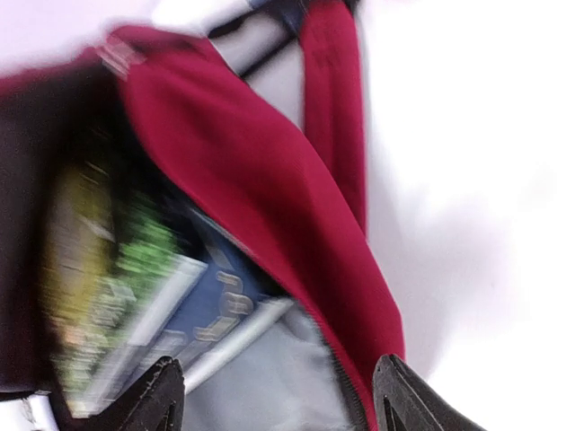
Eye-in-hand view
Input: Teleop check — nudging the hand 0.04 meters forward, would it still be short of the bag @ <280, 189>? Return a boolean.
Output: true
